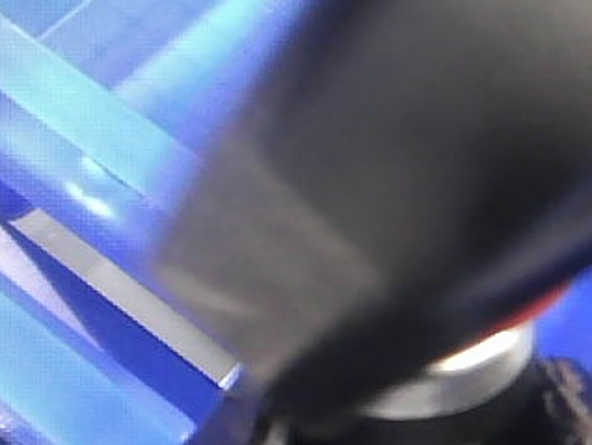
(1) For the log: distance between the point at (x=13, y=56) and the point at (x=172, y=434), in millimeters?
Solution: 100 millimeters
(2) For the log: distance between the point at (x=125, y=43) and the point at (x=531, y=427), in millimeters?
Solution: 352 millimeters
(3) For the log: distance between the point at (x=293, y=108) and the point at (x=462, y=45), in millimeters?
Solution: 15 millimeters
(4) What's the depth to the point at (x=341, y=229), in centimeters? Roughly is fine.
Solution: 8 centimeters
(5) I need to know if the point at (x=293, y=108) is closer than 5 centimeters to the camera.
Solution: No
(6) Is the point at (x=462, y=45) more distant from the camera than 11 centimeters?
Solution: No
